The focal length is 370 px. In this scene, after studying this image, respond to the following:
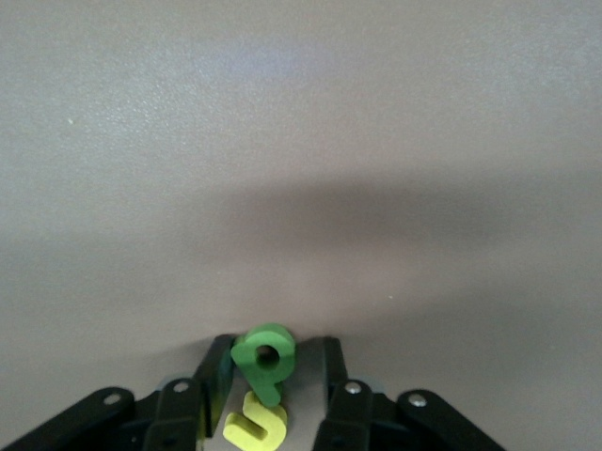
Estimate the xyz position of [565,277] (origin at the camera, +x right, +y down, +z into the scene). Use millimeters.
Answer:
(111, 22, 153)

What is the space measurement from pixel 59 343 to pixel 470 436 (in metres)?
0.162

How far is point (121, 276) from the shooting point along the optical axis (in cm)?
15.2

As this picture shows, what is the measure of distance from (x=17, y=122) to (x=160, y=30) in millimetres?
67

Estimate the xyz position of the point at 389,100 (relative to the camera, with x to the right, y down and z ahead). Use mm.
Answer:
(33, -49, 140)

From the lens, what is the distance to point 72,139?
0.143m

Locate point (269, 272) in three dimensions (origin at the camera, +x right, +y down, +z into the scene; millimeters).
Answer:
(-14, 19, 152)

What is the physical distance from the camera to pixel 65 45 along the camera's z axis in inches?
5.39

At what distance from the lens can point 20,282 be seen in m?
0.152

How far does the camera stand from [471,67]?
0.139 m

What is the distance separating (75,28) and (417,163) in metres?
0.140

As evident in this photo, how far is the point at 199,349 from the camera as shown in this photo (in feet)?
0.517

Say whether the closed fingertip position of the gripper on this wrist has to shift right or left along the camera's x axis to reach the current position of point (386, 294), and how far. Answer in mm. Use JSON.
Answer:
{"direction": "right", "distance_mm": 46}

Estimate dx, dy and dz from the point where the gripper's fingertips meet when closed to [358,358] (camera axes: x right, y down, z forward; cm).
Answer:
(3.5, -0.2, -0.5)

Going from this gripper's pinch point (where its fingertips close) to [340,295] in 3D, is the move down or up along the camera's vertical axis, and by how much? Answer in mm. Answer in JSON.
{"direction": "up", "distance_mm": 31}

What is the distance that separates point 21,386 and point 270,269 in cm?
12.4

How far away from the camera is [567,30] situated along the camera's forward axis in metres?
0.137

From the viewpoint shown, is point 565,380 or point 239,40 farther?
point 565,380

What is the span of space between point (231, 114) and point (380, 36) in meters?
0.064

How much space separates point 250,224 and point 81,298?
8.0cm

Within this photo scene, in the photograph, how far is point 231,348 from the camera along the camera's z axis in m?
0.149

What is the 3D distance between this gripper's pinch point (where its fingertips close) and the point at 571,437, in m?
0.139

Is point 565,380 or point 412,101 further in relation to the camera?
point 565,380

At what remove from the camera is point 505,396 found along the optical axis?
16.2 cm
